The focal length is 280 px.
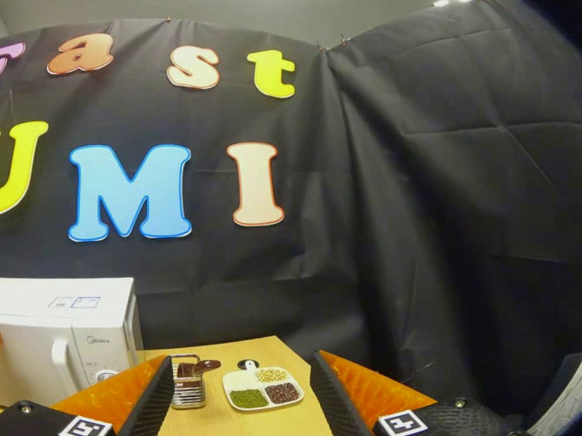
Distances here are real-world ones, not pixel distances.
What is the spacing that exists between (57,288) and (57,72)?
778mm

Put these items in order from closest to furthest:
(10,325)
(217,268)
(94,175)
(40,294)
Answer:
1. (10,325)
2. (40,294)
3. (94,175)
4. (217,268)

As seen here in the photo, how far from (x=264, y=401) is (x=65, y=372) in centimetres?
36.8

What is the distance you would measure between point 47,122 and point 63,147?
0.119 meters

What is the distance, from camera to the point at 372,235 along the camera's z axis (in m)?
0.895

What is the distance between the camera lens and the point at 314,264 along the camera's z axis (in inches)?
36.79

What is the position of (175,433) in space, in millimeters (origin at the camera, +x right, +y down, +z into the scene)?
(-173, 410, 298)

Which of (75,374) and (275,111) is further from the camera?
(275,111)

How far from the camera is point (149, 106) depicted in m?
0.712

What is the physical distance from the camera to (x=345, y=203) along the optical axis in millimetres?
970

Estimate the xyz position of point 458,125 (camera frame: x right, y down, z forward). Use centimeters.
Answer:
(50.1, -31.1, 66.4)

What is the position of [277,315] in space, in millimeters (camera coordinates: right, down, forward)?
(-37, 361, 858)

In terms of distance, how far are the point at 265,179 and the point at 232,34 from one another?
0.733m

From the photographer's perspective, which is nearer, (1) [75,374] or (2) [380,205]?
(1) [75,374]

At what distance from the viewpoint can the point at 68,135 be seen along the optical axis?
0.569 m

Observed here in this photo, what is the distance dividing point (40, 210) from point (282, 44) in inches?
46.28

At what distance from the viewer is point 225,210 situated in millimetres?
819

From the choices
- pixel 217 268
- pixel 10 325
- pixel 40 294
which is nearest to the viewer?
pixel 10 325

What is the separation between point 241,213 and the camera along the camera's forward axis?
33.24 inches

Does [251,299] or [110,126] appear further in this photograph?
[251,299]

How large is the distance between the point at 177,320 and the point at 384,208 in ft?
2.469

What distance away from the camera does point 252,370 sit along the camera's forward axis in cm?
54.2

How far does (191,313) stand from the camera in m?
0.727
